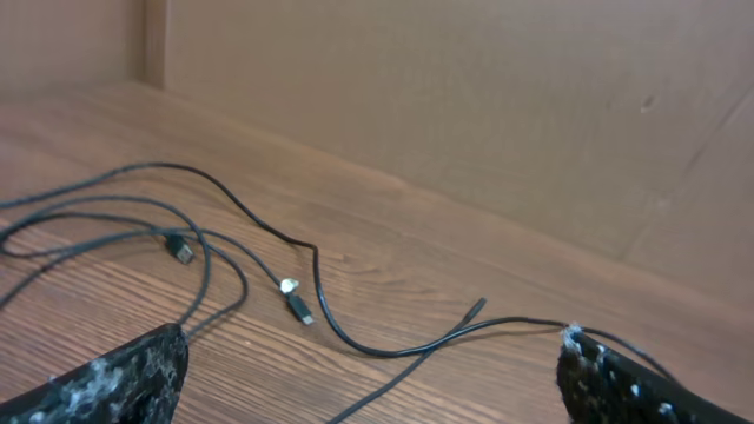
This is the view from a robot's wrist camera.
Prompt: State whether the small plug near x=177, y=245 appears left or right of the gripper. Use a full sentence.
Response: To line up with the small plug near x=177, y=245, the gripper must shift left.

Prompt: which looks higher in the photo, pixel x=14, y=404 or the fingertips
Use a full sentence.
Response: In the photo, the fingertips appear higher than pixel x=14, y=404.

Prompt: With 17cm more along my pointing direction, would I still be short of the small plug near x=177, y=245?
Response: Yep

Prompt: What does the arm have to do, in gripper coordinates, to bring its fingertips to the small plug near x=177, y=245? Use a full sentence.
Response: In the gripper frame, the offset from the fingertips to the small plug near x=177, y=245 is 17.6cm to the left, 10.1cm down and 21.7cm forward.

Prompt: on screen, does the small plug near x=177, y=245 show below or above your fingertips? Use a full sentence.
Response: In the picture, the small plug near x=177, y=245 is above the fingertips.

